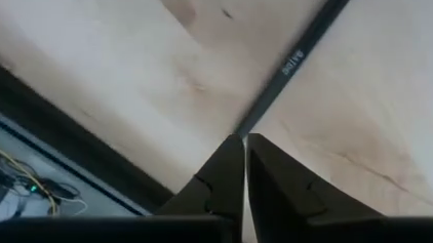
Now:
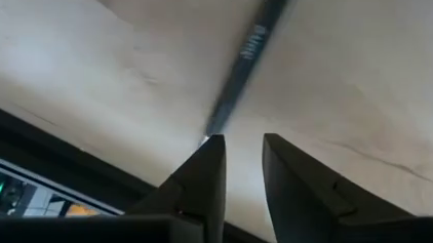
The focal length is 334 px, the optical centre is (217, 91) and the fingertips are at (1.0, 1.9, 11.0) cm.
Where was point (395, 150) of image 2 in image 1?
[381, 161]
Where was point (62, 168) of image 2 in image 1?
[103, 167]
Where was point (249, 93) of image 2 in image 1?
[276, 104]
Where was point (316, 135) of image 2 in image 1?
[322, 145]
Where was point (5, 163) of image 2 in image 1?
[63, 159]
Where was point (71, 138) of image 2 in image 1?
[108, 137]
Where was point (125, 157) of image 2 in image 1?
[151, 158]
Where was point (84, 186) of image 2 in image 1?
[122, 186]
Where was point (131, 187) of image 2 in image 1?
[153, 189]
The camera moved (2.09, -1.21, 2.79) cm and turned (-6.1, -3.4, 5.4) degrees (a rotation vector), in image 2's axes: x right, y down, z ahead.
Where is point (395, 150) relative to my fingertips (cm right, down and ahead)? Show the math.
Match in image 1: (381, 161)
Lens distortion: small
With the camera's turn undone = (381, 161) rotated by (6.1, 3.4, -5.4) degrees = (408, 109)
Parallax in y = 109 - 150 = -41 px
Pixels from centre = 109 - 91 = 18 px
Depth = (focal length * move down - pixels from centre * move ahead) / parallax = (334 * (-1.21) - 18 * 2.79) / (-41) = (-404.14 - 50.22) / (-41) = -454.36 / (-41) = 11.1 cm
Right of the camera = (x - centre x) * depth / focal length = (395 - 217) * 11.1 / 334 = 5.9 cm
Down from the camera = (y - centre y) * depth / focal length = (150 - 91) * 11.1 / 334 = 2.0 cm
Offset = (right, down, depth) - fingertips = (5.9, 2.0, 11.1) - (1.0, 1.9, 11.0) = (4.9, 0.1, 0.1) cm
If I closed now, would that point be between the fingertips? maybe
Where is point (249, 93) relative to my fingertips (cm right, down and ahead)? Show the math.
Match in image 1: (276, 104)
Lens distortion: small
With the camera's turn undone = (276, 104) rotated by (6.1, 3.4, -5.4) degrees = (296, 62)
Parallax in x = 296 - 249 = 47 px
Pixels from centre = 296 - 217 = 79 px
Depth = (focal length * move right - pixels from centre * move ahead) / parallax = (334 * 2.09 - 79 * 2.79) / 47 = (698.06 - 220.41) / 47 = 477.65 / 47 = 10.2 cm
Right of the camera = (x - centre x) * depth / focal length = (249 - 217) * 10.2 / 334 = 1.0 cm
Down from the camera = (y - centre y) * depth / focal length = (93 - 91) * 10.2 / 334 = 0.1 cm
Offset = (right, down, depth) - fingertips = (1.0, 0.1, 10.2) - (1.0, 1.9, 11.0) = (0.0, -1.8, -0.8) cm
If I closed now, would that point be between the fingertips? no
